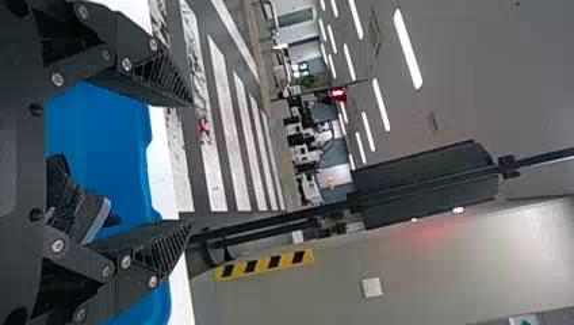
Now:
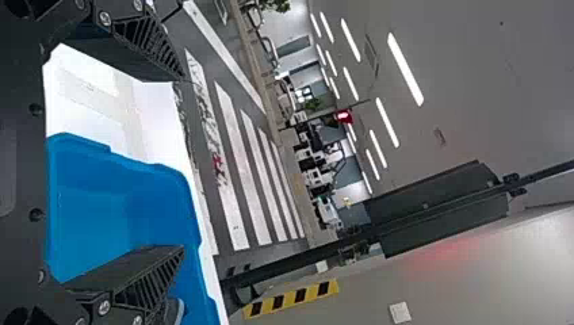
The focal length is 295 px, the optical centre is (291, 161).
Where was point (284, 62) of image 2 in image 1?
[284, 34]
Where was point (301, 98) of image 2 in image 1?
[297, 73]
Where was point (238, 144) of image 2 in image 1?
[227, 106]
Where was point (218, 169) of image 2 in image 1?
[203, 127]
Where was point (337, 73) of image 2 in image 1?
[337, 50]
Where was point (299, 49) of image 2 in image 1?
[301, 21]
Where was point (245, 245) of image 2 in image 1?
[223, 208]
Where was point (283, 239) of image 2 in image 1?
[263, 208]
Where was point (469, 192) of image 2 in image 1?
[460, 171]
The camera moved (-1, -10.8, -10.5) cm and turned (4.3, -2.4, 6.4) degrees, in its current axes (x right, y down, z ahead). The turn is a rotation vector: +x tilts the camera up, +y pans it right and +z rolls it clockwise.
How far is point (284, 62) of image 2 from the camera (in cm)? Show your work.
In image 1: (284, 34)
Lens distortion: small
Without the rotation = (284, 34) rotated by (-4.3, 2.4, -6.4) degrees = (284, 60)
Parallax in y = 60 − 62 = -2 px, too small to triangulate
Estimated depth ≈ 813.3 cm
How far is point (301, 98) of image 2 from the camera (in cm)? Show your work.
In image 1: (297, 73)
Lens distortion: small
Without the rotation = (297, 73) rotated by (-4.3, 2.4, -6.4) degrees = (301, 96)
Parallax in y = 96 − 98 = -2 px, too small to triangulate
Estimated depth ≈ 794.3 cm
